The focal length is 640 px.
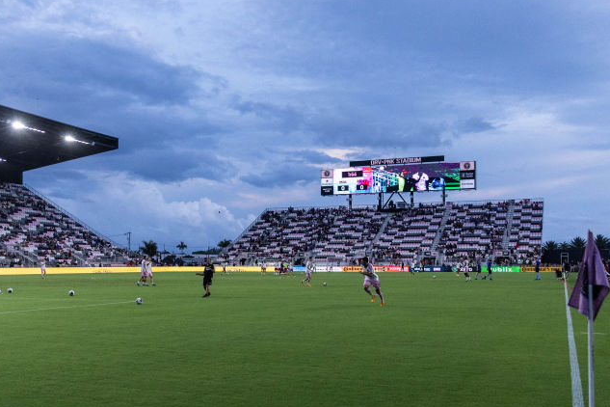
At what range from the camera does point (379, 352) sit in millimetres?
11506

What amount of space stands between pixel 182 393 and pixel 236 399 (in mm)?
802

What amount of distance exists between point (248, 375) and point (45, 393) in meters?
2.78

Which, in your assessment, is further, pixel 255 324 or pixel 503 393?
pixel 255 324

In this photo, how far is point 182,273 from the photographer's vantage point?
228ft

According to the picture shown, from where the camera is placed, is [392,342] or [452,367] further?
[392,342]

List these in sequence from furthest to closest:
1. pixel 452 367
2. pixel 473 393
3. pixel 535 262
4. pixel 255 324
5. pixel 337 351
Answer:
pixel 535 262
pixel 255 324
pixel 337 351
pixel 452 367
pixel 473 393

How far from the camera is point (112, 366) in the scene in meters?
9.77

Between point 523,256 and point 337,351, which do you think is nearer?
point 337,351

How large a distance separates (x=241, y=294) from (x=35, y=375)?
2123cm

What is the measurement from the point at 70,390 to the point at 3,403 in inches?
37.4

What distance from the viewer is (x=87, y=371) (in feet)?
30.6

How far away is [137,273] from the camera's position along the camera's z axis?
6709cm

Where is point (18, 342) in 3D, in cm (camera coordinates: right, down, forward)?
(-576, 280, 1254)

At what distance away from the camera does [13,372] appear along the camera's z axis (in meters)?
9.16

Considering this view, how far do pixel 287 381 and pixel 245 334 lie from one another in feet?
18.7

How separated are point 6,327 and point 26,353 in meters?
4.93

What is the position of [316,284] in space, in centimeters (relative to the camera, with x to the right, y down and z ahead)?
(73, 530, 4161)

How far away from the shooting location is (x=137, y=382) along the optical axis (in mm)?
8525

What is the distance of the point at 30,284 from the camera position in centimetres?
3830

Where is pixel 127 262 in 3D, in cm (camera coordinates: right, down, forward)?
(-2172, 727, 7756)

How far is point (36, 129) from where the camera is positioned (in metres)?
60.1

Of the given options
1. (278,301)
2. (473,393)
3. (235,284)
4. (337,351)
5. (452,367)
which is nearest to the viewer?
(473,393)
